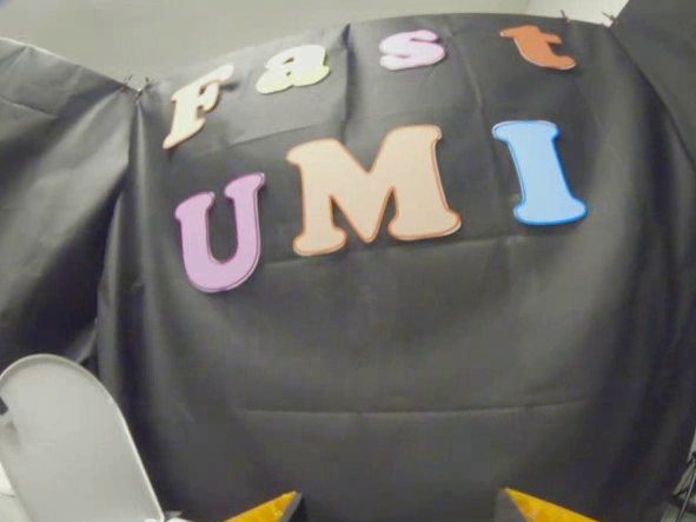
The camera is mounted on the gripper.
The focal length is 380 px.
Depth comparison between the surface at <181, 389> and the surface at <303, 434>: which is farther?
Answer: the surface at <181, 389>
Is the distance from the camera to the surface at <306, 460> smaller than the distance from the camera to the surface at <198, 324>? Return a boolean.
Answer: true
what depth is the surface at <145, 410> at
No need to be exact. Don't use digits.
Answer: forty-five centimetres
Would the surface at <204, 336> be more than 30 centimetres from the camera in this shot? Return a boolean.
Answer: true
What is the Euclidean distance between the surface at <181, 389> and the surface at <145, 410>? No need to be exact. Don't use digits.
Answer: ten centimetres
What is the depth value of the surface at <163, 301>? No need to be exact. Don't use digits.
Answer: forty-six centimetres
